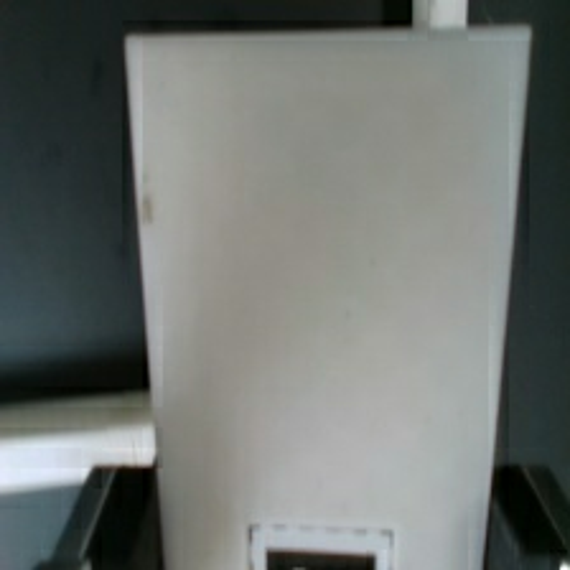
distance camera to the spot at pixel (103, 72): 245 mm
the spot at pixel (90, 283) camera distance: 268 mm
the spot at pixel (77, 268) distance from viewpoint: 265 mm
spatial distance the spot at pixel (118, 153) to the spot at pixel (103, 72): 28 mm
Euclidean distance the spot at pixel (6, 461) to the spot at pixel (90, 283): 85 mm
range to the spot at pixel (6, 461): 263 mm
